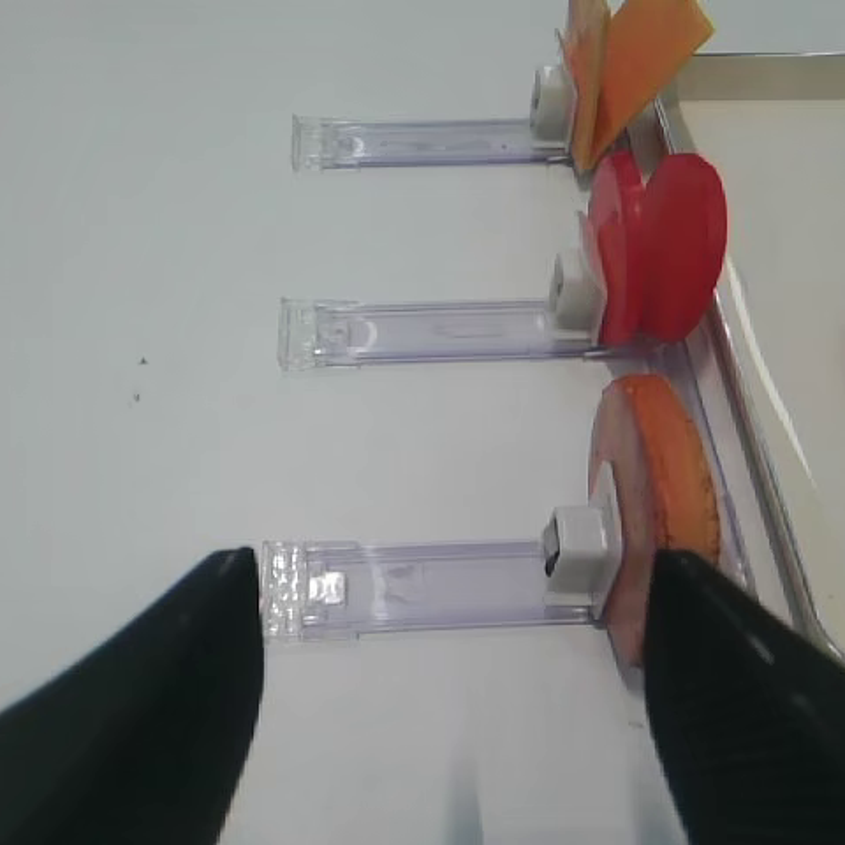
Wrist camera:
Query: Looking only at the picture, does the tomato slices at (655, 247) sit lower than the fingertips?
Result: no
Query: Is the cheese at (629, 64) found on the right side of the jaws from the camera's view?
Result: yes
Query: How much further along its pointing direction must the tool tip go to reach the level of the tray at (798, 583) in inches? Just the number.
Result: 7.0
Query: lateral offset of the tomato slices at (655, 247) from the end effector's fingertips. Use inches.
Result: 3.4 right
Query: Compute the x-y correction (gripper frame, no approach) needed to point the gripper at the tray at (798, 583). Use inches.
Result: 5.3 right / 4.9 down
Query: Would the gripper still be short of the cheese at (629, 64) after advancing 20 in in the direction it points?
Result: no
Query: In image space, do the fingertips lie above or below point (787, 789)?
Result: above
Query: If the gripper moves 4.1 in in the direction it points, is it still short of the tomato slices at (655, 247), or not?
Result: yes
